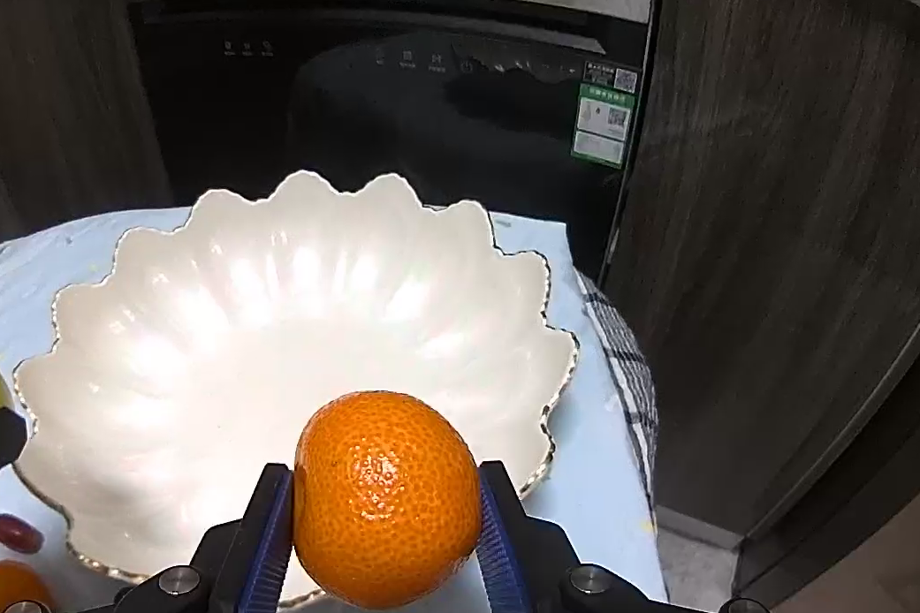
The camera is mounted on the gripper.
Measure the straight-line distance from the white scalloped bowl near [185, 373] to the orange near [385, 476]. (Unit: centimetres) 25.6 cm
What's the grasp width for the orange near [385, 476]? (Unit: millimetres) 36 mm
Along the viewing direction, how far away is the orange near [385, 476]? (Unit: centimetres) 9.6 cm
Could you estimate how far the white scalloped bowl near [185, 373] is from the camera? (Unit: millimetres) 321 mm
